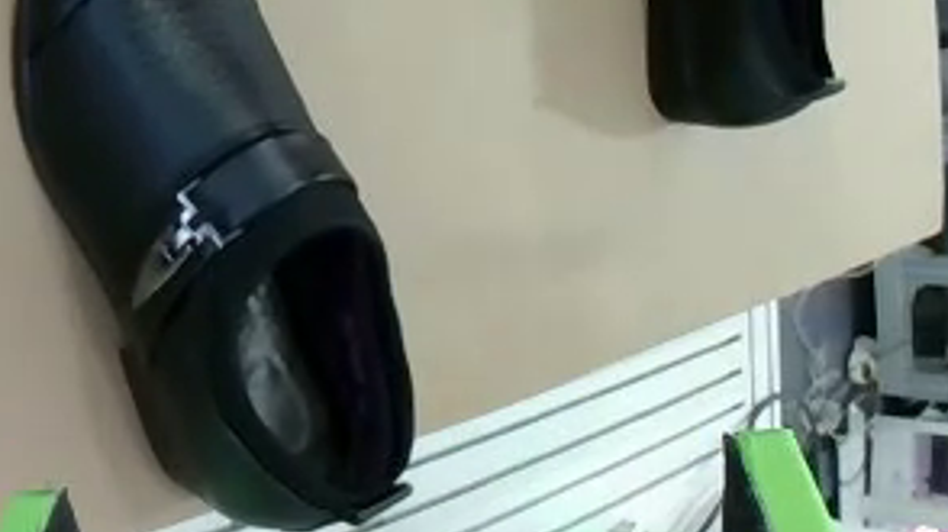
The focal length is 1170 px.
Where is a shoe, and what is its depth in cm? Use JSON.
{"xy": [224, 230], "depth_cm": 36.9}
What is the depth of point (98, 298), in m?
0.430
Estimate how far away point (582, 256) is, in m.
0.610
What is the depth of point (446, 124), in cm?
54.6
